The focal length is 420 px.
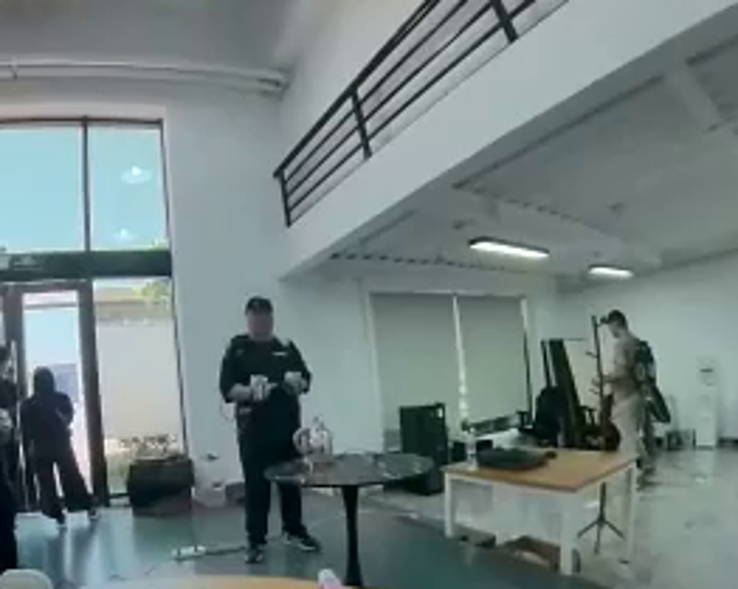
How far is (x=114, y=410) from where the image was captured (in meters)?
2.90

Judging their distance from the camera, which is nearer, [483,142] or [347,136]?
[483,142]

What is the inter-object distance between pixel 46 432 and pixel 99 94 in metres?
2.98

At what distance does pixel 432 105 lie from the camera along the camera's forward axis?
2.47 meters

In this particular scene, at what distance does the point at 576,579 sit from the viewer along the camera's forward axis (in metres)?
1.71

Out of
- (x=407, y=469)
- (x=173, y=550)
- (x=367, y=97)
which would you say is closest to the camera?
(x=407, y=469)

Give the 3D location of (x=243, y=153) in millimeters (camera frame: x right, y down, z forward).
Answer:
(-1091, -1343, 3868)

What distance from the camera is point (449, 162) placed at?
7.396ft

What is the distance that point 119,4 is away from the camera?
126.68 inches

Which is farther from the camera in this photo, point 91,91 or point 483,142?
point 91,91

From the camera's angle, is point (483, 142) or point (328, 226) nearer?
point (483, 142)

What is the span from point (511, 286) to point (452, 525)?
3696mm

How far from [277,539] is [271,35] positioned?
4.25 meters

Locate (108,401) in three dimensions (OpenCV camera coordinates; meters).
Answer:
(-2.061, 0.815, 2.889)

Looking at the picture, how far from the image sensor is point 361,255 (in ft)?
13.73

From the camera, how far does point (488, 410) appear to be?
500.1cm

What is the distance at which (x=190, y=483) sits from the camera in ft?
9.23

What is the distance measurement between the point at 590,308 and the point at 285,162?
12.970ft

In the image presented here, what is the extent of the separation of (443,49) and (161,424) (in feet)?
10.70

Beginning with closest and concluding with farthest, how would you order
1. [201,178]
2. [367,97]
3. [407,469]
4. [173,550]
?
[407,469], [173,550], [367,97], [201,178]

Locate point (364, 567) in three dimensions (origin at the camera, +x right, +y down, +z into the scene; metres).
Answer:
(0.054, 1.358, 1.915)

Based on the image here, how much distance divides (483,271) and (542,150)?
2786 millimetres

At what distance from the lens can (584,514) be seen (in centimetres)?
276.1
